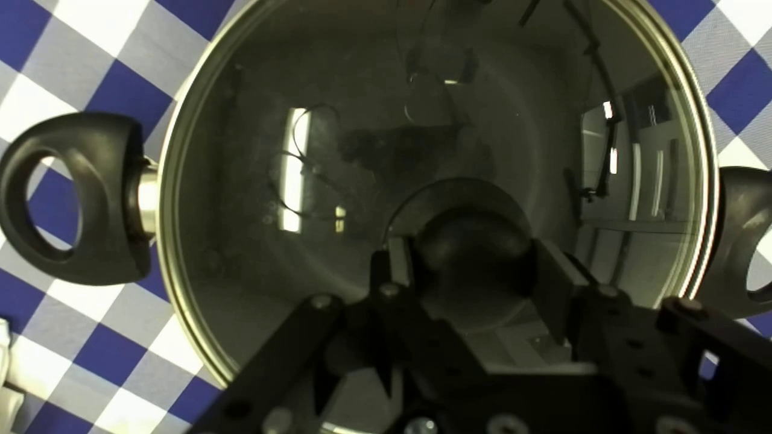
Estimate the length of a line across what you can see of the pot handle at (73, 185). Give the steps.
True size ~ 8.1 cm
Opposite edges: (72, 114), (75, 283)
Size in pixels = sqrt((75 - 72)**2 + (283 - 114)**2) = 169 px
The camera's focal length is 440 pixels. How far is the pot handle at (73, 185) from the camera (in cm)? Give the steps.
Distance from the camera = focal length * true size / size in pixels = 440 * 8.1 / 169 = 21.1 cm
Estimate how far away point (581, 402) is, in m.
0.089
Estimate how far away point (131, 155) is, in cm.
20.5
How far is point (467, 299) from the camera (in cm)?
15.2
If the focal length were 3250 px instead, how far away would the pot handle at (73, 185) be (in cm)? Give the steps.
Distance from the camera = focal length * true size / size in pixels = 3250 * 8.1 / 169 = 155.8 cm
